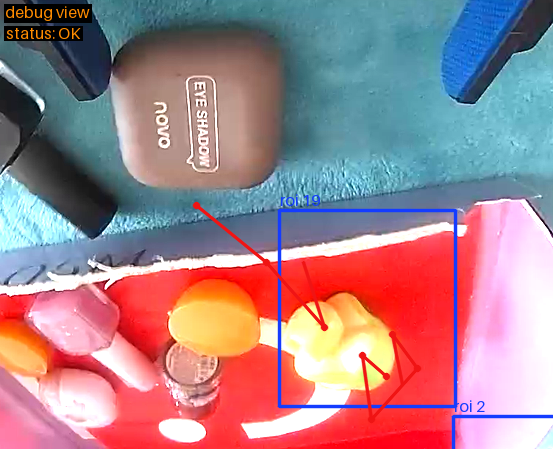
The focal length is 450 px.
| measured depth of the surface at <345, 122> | 13.9 centimetres. |
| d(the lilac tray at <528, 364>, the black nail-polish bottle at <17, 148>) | 19.8 centimetres. |
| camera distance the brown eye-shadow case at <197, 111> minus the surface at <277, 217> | -3.2 centimetres. |
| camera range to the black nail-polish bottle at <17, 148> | 12.6 centimetres. |
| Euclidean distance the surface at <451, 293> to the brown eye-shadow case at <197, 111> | 13.1 centimetres. |
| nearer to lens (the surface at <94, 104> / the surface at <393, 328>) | The surface at <94, 104>. |
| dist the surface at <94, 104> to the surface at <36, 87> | 2.2 centimetres. |
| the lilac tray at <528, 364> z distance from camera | 15.0 centimetres. |
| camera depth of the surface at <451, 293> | 18.4 centimetres. |
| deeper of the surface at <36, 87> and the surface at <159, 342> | The surface at <159, 342>. |
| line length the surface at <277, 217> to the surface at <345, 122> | 3.8 centimetres. |
